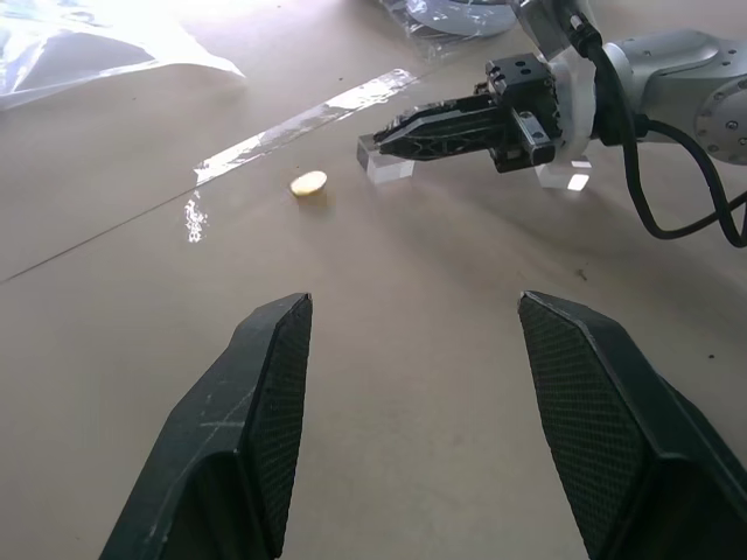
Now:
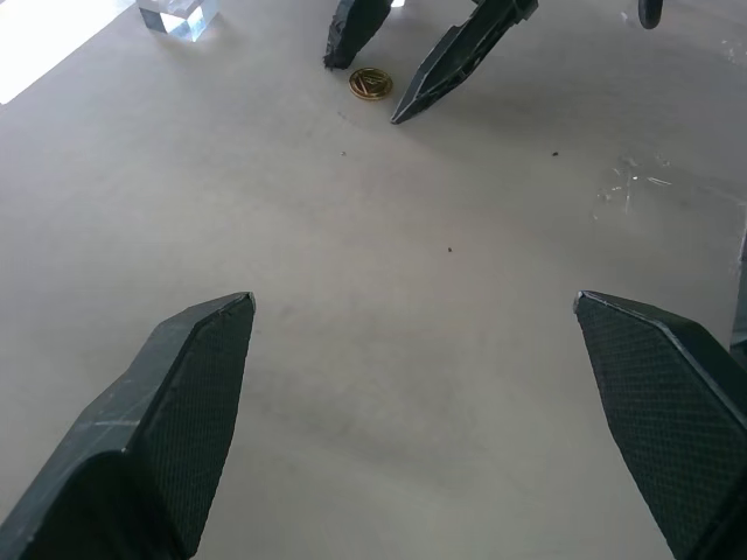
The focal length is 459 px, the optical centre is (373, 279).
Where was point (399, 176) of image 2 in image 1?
hidden
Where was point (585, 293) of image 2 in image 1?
on the gripper
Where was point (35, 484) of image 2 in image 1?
on the gripper
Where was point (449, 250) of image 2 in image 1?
hidden
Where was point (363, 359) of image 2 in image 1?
[508, 497]
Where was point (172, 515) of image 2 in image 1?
on the gripper
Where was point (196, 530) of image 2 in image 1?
on the gripper
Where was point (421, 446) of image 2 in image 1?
out of view
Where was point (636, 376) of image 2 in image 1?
on the gripper
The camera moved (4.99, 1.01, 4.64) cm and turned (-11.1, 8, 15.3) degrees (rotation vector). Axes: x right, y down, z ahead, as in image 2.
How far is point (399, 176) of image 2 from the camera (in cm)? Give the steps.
Match in image 1: hidden, so can't triangulate
Estimated depth ≈ 20.6 cm
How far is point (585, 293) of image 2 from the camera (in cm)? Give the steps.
Match in image 1: it moves with the camera, so can't triangulate
Estimated depth ≈ 9.8 cm
